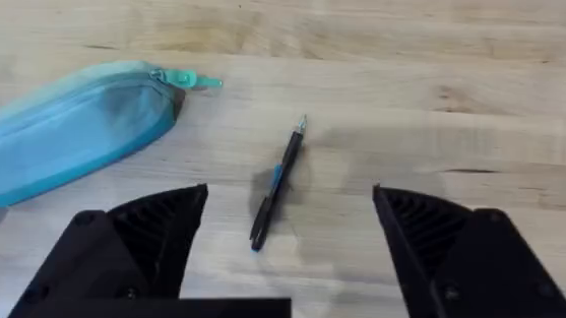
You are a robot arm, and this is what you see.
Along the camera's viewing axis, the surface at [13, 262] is 40.1 centimeters out.
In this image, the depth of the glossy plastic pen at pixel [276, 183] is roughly 37.8 centimeters.
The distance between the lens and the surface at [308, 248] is 38.2 centimeters.
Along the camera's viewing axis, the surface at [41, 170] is 35.6 centimeters out.
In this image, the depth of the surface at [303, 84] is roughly 38.5 centimeters.
